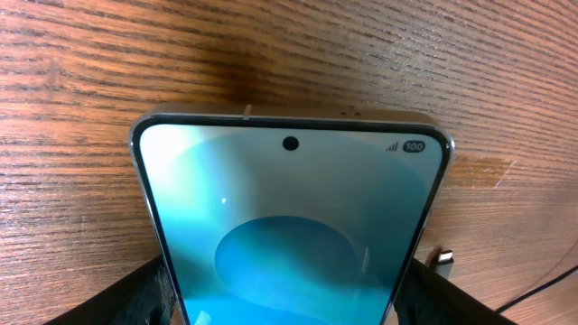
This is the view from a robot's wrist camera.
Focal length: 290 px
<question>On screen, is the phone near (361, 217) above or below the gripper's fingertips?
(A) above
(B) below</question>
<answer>A</answer>
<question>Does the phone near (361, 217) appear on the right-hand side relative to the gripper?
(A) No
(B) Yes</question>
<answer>B</answer>
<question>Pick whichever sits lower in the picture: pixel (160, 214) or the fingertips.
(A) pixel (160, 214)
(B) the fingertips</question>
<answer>B</answer>
